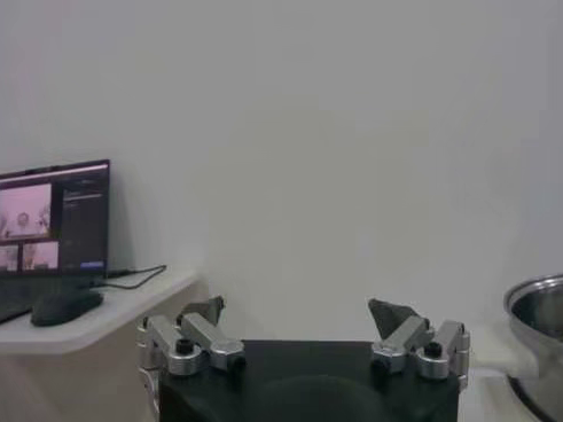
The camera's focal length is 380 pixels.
black mouse visible? Reply YES or NO.
YES
Is the camera more than 100 cm away from the laptop? Reply YES or NO.
NO
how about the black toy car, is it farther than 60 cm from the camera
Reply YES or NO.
I don't see a black toy car.
